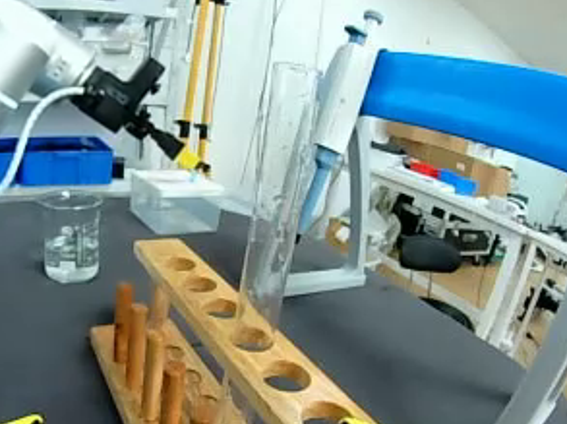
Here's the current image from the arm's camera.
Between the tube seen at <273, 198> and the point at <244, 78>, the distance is 8.4 feet.
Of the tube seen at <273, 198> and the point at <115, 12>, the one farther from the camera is the point at <115, 12>.
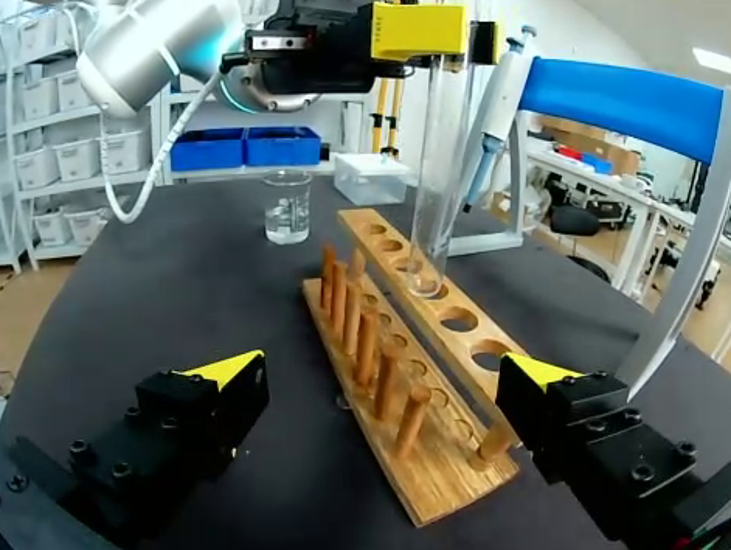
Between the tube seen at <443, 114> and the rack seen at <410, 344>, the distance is 0.6 feet.
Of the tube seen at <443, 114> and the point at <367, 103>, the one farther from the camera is the point at <367, 103>.
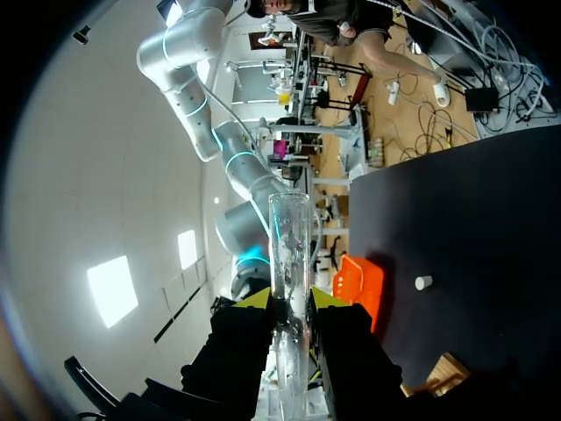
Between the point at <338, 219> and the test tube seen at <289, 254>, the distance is 7.4 feet.
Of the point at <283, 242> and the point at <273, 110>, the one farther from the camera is the point at <273, 110>.
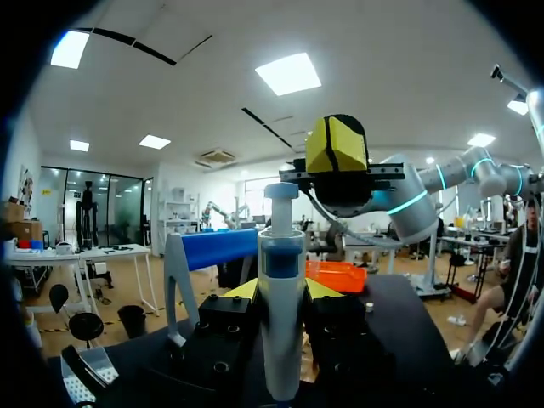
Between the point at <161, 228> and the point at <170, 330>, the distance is 15.1 feet.
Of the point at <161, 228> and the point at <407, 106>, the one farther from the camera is the point at <161, 228>.
